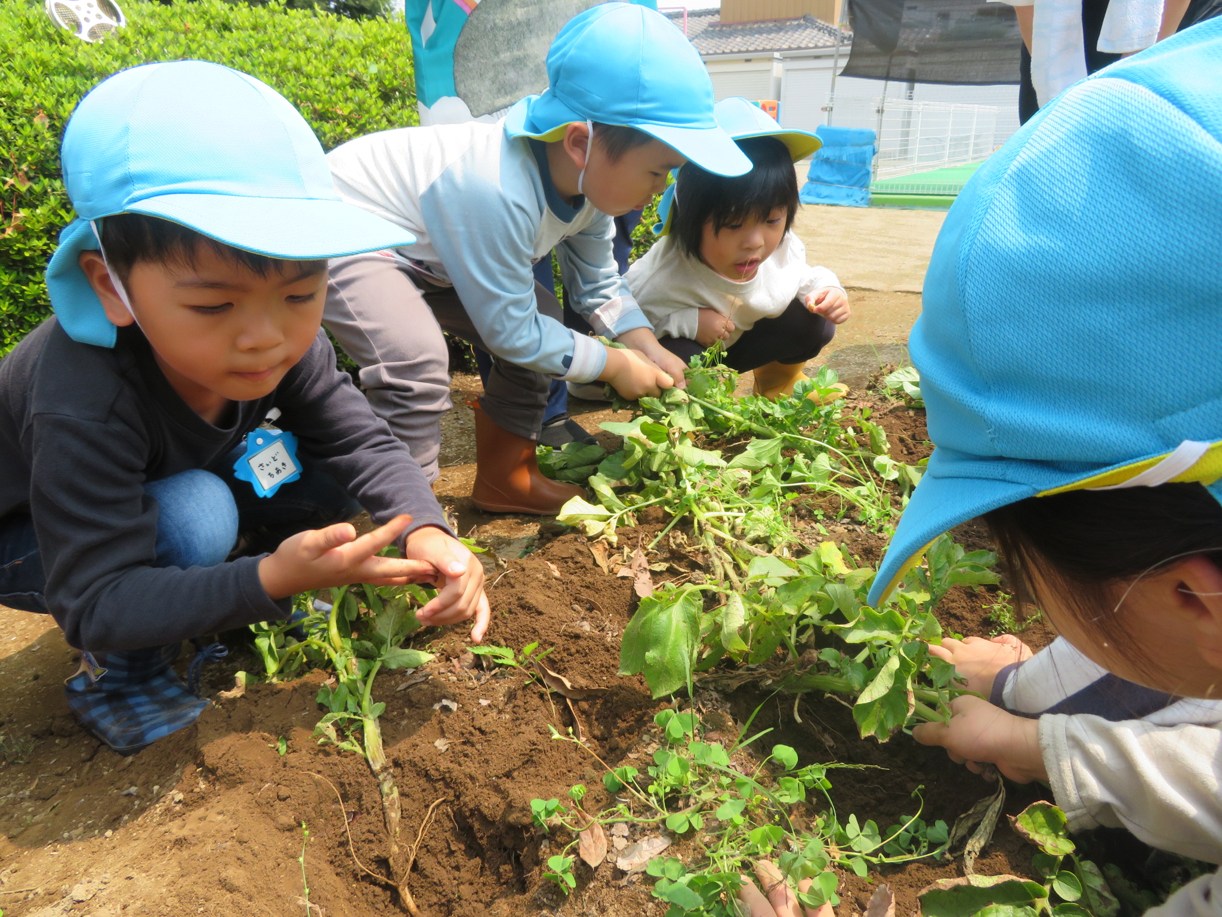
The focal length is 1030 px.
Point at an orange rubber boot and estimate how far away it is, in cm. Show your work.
Position in the image: (512, 473)
Edges: (468, 401), (552, 514)
Apparent size = sqrt((552 - 468)**2 + (514 - 401)**2) = 141 px
Actual size ~ 16.8 cm
Depth = focal length * actual size / apparent size = 1030 * 16.8 / 141 = 122.7 cm
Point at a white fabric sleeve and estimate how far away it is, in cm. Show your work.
Position in the image: (496, 271)
Edges: (443, 174), (557, 377)
Apparent size = sqrt((557 - 443)**2 + (377 - 174)**2) = 233 px
Actual size ~ 25.9 cm
Depth = focal length * actual size / apparent size = 1030 * 25.9 / 233 = 114.5 cm
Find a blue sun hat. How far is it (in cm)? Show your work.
Position in the image: (197, 175)
Edges: (65, 179), (406, 230)
Apparent size = sqrt((406 - 65)**2 + (230 - 179)**2) = 345 px
Actual size ~ 25.6 cm
Depth = focal length * actual size / apparent size = 1030 * 25.6 / 345 = 76.4 cm
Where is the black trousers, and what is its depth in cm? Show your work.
Position in the image: (768, 340)
Edges: (671, 352), (835, 329)
Apparent size = sqrt((835 - 671)**2 + (352 - 329)**2) = 166 px
Actual size ~ 24.3 cm
Depth = focal length * actual size / apparent size = 1030 * 24.3 / 166 = 150.8 cm
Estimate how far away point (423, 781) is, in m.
0.835
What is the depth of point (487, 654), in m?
0.911
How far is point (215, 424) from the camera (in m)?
0.934
